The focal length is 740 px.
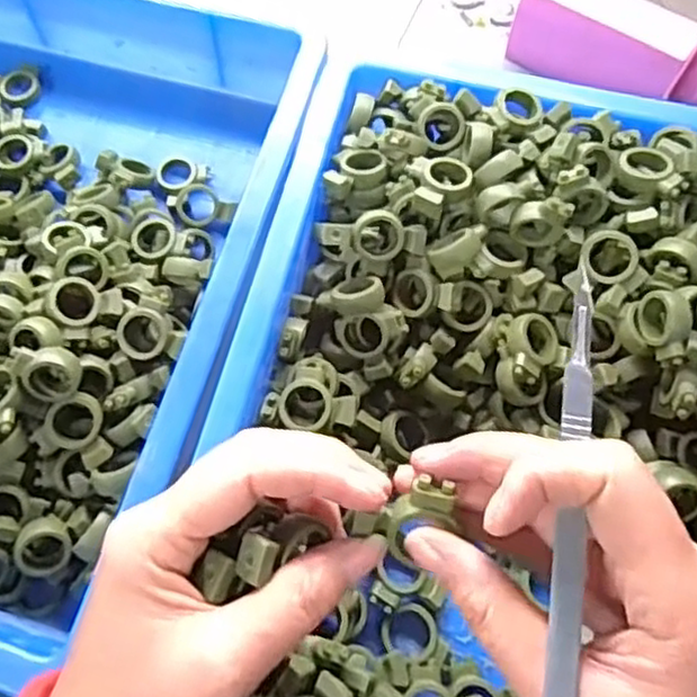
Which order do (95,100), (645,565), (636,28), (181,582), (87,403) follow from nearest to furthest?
(645,565) < (181,582) < (87,403) < (636,28) < (95,100)

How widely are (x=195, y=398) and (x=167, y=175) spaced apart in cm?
18.0

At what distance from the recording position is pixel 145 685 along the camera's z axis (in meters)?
0.237

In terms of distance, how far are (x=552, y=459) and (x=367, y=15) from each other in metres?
0.493

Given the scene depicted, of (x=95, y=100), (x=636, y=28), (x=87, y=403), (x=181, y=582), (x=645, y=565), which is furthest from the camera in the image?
(x=95, y=100)

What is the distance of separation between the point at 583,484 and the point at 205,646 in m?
0.125

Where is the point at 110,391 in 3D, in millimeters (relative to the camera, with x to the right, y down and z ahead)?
(-122, 21, 377)

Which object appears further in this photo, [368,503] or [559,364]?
[559,364]

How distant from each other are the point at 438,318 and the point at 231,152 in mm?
190

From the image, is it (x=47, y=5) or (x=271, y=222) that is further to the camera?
(x=47, y=5)

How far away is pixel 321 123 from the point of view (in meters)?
0.401

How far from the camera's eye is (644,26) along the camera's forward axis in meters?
0.443

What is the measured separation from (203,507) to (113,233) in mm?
216

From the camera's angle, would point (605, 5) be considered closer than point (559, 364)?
No

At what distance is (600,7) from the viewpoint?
0.446 meters

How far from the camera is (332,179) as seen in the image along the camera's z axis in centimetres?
38.7

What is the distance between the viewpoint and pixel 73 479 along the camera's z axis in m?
0.374

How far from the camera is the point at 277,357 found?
1.260 feet

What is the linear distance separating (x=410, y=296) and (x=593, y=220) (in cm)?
10.4

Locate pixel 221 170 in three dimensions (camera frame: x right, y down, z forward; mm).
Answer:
(-85, -118, 472)

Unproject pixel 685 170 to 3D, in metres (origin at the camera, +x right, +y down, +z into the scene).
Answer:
(0.169, -0.091, 0.375)

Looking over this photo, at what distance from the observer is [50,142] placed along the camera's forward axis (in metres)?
0.465

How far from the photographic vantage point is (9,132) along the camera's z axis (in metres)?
0.449
